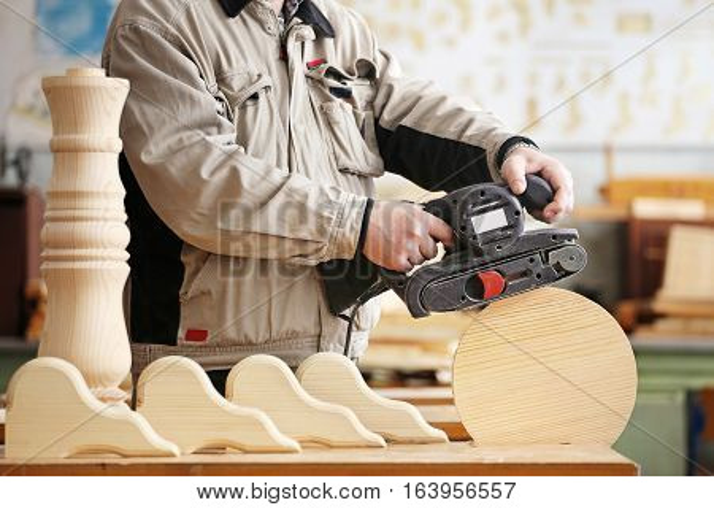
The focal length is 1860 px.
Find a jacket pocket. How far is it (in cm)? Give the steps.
Location: (346, 119)
Endpoints: (327, 67), (367, 175)
Apparent size = √((367 − 327)² + (175 − 67)²) = 115 px
True size ≈ 16.7 cm
Distance from the camera = focal length × true size ÷ apparent size = 1860 × 16.7 ÷ 115 = 270.1 cm
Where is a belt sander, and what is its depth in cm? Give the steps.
Location: (470, 257)
Endpoints: (327, 296), (571, 229)
Apparent size = √((571 − 327)² + (296 − 229)²) = 253 px
True size ≈ 31.6 cm
Distance from the camera = focal length × true size ÷ apparent size = 1860 × 31.6 ÷ 253 = 232.3 cm
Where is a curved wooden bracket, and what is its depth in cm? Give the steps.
Location: (72, 418)
Endpoints: (8, 399), (178, 451)
Apparent size = √((178 − 8)² + (451 − 399)²) = 178 px
True size ≈ 21.3 cm
Distance from the camera = focal length × true size ÷ apparent size = 1860 × 21.3 ÷ 178 = 222.6 cm
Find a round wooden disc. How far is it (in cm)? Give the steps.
Location: (545, 372)
Endpoints: (454, 372), (635, 372)
Apparent size = 635 − 454 = 181 px
True size ≈ 22.5 cm
Distance from the camera = focal length × true size ÷ apparent size = 1860 × 22.5 ÷ 181 = 231.2 cm
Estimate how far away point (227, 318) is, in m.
2.550
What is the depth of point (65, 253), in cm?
233.6
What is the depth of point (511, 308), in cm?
232.9
